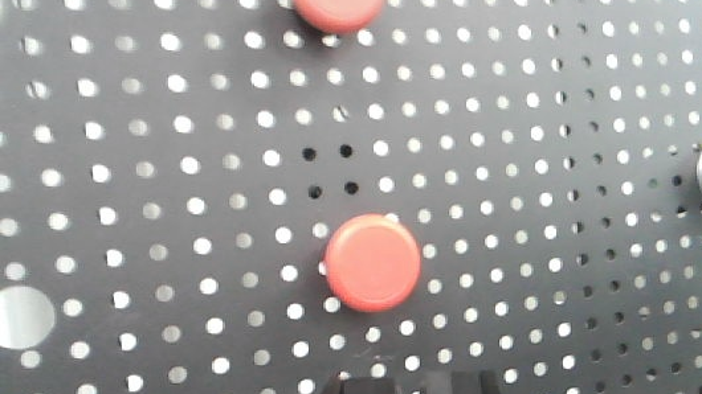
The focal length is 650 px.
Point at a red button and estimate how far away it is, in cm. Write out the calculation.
Position in the image: (372, 258)
Endpoints: (330, 243), (414, 285)
Apparent span = √((414 − 330)² + (285 − 243)²) = 94 px
Real span ≈ 3.8 cm
Depth = focal length × real span ÷ apparent span = 650 × 3.8 ÷ 94 = 26.3 cm
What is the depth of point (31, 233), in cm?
23.5
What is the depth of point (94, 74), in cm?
24.1
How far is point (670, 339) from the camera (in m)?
0.34
